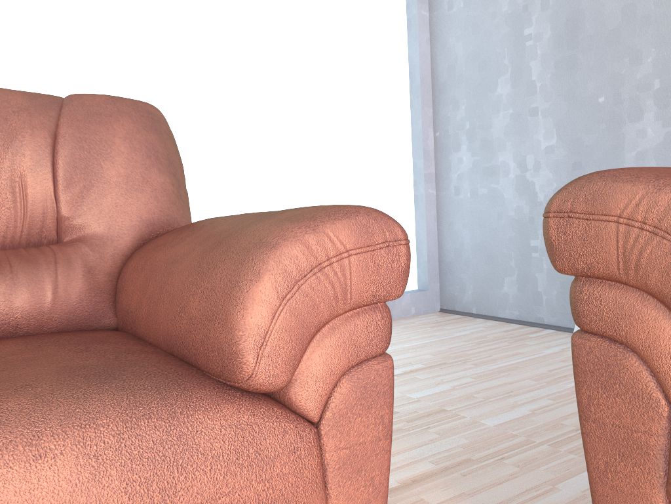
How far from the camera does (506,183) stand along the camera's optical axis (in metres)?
3.06

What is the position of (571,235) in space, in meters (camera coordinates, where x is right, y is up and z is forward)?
(0.31, 0.02, 0.77)

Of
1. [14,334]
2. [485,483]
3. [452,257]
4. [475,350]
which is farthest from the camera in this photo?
[452,257]

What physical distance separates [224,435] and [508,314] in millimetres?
2679

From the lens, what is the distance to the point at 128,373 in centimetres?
73

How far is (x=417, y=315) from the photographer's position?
344 cm

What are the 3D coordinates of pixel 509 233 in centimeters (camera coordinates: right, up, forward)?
(92, 10, 307)

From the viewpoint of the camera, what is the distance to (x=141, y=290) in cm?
101

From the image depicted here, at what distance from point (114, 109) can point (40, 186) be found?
0.87 ft

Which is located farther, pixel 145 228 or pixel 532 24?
pixel 532 24

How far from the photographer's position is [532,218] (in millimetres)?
2936

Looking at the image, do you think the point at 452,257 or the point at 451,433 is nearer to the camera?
the point at 451,433

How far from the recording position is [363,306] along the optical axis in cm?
77

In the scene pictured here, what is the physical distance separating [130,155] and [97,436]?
783 millimetres

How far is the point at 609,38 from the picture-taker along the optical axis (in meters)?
2.53

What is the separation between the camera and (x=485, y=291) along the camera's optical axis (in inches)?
128

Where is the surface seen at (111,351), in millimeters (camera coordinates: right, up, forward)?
(-333, -148, 865)

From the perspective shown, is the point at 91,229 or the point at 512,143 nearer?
the point at 91,229

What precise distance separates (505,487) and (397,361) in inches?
44.6

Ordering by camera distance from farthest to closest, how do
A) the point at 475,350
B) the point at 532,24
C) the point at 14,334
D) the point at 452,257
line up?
the point at 452,257, the point at 532,24, the point at 475,350, the point at 14,334

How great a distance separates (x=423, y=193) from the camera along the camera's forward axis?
3.47m

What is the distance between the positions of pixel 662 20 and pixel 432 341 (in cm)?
165

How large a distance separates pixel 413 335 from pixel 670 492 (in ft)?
7.24
